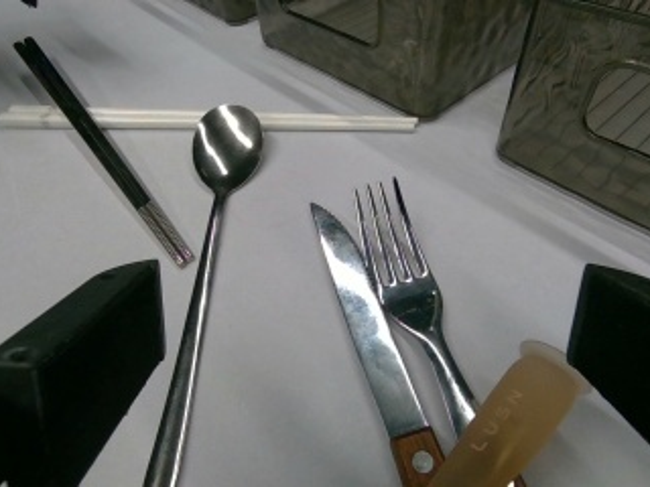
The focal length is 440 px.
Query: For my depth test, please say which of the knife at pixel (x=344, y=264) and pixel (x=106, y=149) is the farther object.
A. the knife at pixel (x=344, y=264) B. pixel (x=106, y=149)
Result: B
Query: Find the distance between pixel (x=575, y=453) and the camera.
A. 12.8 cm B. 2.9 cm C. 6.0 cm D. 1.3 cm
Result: A
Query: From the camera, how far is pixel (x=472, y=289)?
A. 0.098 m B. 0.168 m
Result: B
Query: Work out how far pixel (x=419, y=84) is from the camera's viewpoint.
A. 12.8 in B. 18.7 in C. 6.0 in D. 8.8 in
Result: D
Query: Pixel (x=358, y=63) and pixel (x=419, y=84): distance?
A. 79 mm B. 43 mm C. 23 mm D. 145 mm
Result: B
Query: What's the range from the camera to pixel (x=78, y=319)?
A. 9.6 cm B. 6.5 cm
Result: B
